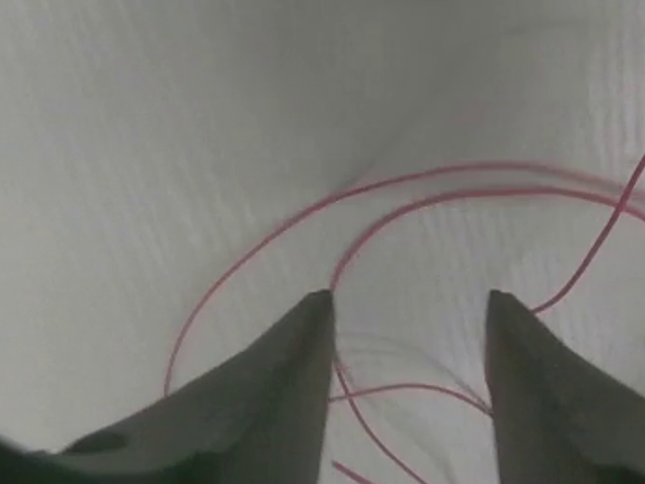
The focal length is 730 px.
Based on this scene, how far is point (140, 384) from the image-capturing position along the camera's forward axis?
220 millimetres

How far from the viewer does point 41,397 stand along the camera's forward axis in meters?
0.230

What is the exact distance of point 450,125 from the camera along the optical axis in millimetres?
162

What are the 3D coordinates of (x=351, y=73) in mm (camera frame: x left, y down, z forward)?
(-7, -37, 160)

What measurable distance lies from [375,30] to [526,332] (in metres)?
0.076

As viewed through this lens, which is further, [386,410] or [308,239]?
[386,410]

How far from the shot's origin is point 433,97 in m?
0.159

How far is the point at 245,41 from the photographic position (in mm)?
162

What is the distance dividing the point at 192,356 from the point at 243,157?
2.57 inches

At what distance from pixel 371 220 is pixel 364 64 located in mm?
39

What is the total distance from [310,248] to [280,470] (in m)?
0.097

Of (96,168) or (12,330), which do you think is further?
(12,330)

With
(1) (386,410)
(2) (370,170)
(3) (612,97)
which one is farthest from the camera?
(1) (386,410)

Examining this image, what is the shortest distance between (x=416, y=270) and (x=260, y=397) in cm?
9.7

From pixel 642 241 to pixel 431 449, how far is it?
89 millimetres

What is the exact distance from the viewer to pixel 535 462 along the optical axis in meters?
0.085

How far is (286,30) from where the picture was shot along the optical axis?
159 mm

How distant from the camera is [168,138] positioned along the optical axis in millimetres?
178

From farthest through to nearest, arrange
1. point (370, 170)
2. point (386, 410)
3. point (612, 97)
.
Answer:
point (386, 410), point (370, 170), point (612, 97)

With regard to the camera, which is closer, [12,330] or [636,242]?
[636,242]

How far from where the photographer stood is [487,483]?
215 millimetres

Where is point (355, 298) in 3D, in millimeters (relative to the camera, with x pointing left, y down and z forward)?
(-9, 15, 191)

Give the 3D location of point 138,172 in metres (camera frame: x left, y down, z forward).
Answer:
(0.044, -0.017, 0.184)
